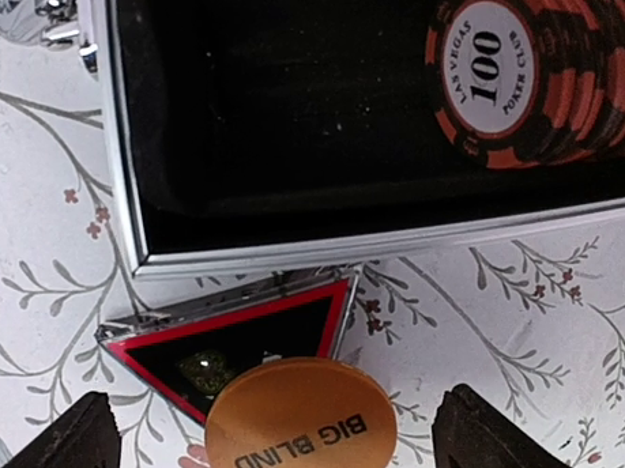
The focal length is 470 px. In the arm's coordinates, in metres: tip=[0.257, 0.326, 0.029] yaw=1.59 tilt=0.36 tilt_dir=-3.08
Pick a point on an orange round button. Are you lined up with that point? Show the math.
Orange round button: pixel (300, 433)
Spot straight below the gripper: (276, 408)
Error right in the image: about 0.005 m
Error up in the image: about -0.007 m
Image right, in the arm's axes = (cos(yaw), sin(yaw)) = (cos(1.59), sin(1.59)) = (-0.019, 1.000)
Image up, in the arm's axes = (-sin(yaw), cos(yaw)) = (-1.000, -0.019)
Move = error right * image right + error up * image up = 0.005 * (-0.019, 1.000) + (-0.007) * (-1.000, -0.019) = (0.007, 0.005) m
Target = tip + move = (0.257, 0.326) + (0.007, 0.005) = (0.264, 0.331) m
Distance to move = sqrt(0.007^2 + 0.005^2) = 0.009 m
Lined up (within 0.02 m)? 0.009 < 0.02, so yes
